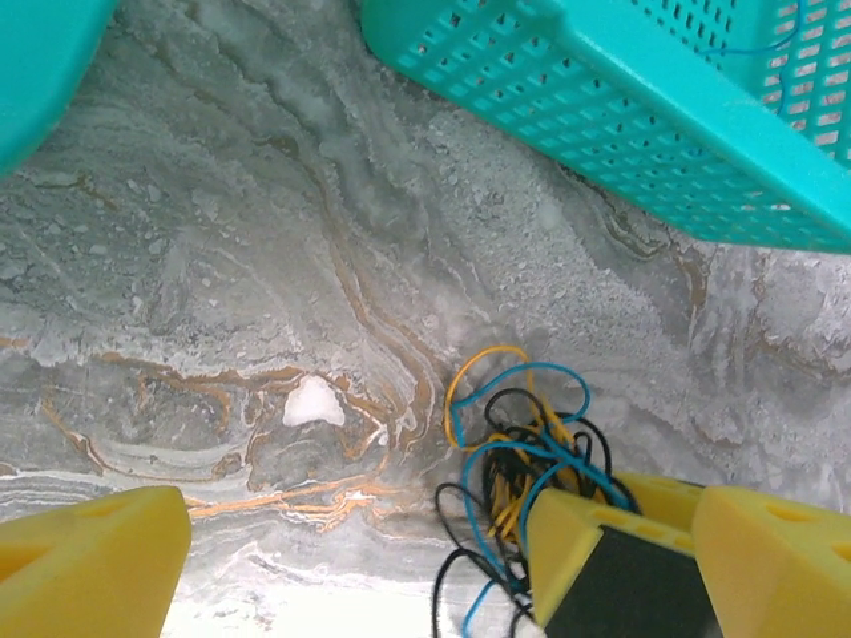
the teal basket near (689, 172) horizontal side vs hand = right
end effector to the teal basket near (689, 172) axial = 11.3 cm
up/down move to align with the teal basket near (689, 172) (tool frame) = up: 4.1 cm
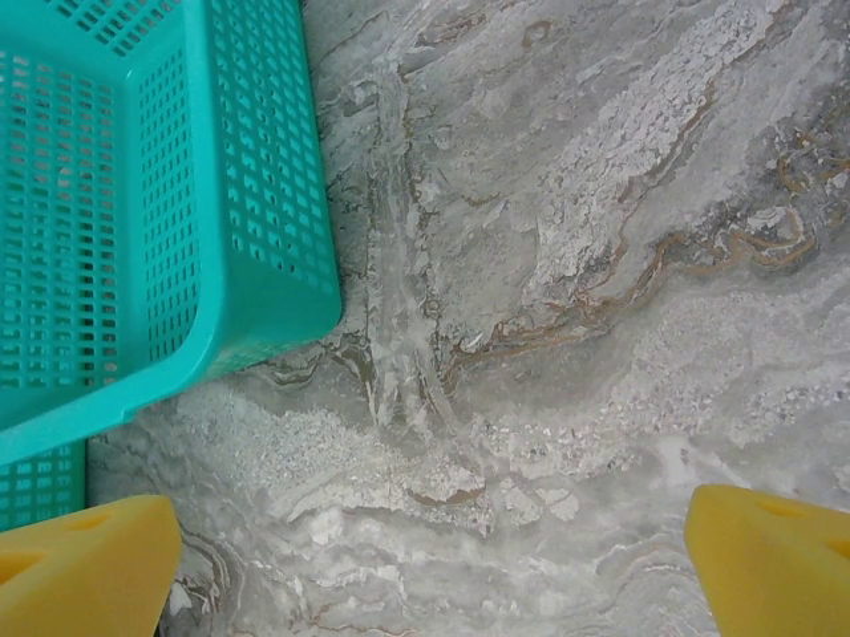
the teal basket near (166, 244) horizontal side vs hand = left
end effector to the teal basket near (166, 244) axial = 29.0 cm
